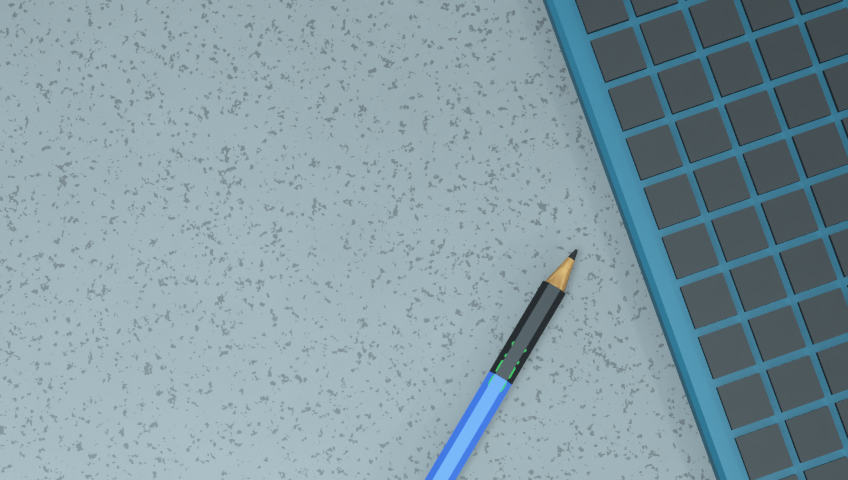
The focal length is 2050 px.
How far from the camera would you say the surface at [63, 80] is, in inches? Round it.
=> It's 30 in away.
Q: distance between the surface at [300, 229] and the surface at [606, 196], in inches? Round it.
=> About 4 in apart.
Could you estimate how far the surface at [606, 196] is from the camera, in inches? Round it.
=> The camera is 30 in from the surface at [606, 196].
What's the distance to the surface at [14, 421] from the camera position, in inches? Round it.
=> It's 29 in away.
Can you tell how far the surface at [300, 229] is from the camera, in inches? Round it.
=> I'd estimate 30 in.
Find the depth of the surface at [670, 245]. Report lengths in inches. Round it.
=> I'd say 29 in.
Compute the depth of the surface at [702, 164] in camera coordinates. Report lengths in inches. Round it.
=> It's about 29 in away.
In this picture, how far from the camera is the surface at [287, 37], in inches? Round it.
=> The camera is 30 in from the surface at [287, 37].
